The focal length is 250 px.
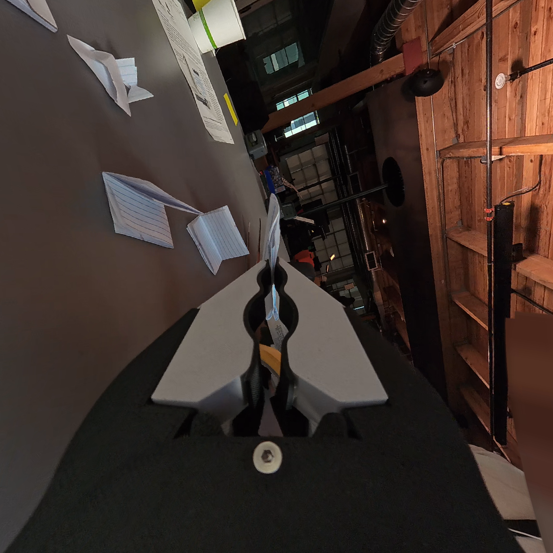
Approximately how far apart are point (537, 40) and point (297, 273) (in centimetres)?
374.8

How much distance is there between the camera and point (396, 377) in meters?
0.069

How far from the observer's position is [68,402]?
11.4 centimetres

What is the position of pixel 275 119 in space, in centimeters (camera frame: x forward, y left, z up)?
(372.2, 2.3, 227.3)

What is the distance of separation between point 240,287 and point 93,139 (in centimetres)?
17.4

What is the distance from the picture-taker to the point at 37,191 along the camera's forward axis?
132 millimetres

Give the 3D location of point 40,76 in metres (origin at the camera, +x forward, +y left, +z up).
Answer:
(0.157, 0.146, 0.122)

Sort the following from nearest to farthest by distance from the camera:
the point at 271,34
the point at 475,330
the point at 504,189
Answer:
the point at 504,189
the point at 271,34
the point at 475,330

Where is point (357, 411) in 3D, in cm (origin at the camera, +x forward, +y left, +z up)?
(6.1, -2.0, -3.4)

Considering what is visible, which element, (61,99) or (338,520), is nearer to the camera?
(338,520)

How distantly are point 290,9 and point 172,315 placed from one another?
534.6 cm

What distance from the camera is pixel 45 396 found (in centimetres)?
10.6

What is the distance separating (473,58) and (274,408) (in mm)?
4465

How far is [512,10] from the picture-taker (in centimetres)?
242.2

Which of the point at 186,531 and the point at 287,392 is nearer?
the point at 186,531

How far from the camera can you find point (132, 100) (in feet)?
0.798

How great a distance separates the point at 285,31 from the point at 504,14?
3164 mm

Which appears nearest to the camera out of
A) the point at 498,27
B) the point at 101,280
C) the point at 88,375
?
the point at 88,375

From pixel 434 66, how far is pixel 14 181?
476.3cm

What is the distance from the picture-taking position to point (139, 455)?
0.049 metres

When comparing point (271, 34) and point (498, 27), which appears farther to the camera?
point (271, 34)

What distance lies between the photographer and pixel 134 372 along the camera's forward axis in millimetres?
71

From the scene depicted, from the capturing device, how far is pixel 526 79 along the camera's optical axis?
2456 mm
